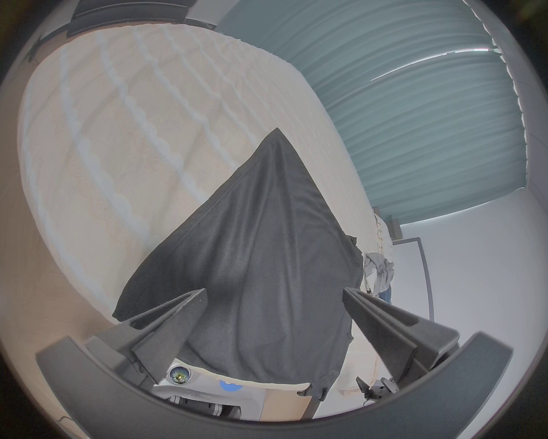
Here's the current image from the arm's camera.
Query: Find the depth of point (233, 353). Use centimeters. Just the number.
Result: 13.8
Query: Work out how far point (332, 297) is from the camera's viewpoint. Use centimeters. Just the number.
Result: 34.1
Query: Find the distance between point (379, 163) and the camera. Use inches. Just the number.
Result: 50.9
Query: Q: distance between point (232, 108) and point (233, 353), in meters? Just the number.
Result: 0.387
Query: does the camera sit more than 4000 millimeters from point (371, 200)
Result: no
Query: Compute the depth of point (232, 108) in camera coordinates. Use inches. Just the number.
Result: 9.3
